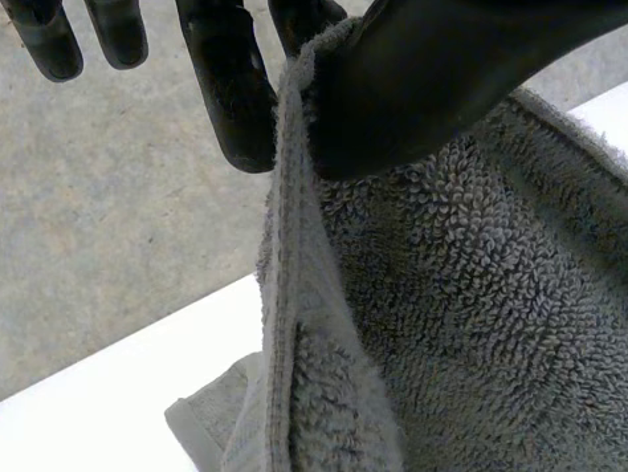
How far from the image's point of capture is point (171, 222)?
2.193 ft

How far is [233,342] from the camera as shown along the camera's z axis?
529 mm

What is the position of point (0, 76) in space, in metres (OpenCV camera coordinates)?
(-0.366, -0.186, 0.573)

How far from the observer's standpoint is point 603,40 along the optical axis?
0.895 m

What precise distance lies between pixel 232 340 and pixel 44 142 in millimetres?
332

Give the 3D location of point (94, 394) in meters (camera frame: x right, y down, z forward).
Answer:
(-0.228, 0.165, 0.532)

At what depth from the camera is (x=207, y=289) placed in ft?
2.281

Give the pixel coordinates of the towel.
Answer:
(517, 341)

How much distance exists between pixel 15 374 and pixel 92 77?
37.7cm

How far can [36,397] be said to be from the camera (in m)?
0.584

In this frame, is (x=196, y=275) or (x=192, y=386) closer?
(x=192, y=386)

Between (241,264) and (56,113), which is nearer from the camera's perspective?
(56,113)

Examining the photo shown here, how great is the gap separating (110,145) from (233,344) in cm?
29.9

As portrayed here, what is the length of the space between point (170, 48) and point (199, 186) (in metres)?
0.180

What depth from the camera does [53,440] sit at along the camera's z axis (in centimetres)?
47.1

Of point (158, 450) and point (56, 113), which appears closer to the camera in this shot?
point (158, 450)

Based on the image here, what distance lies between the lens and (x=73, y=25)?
0.595 meters

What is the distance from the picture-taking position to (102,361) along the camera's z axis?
23.98 inches
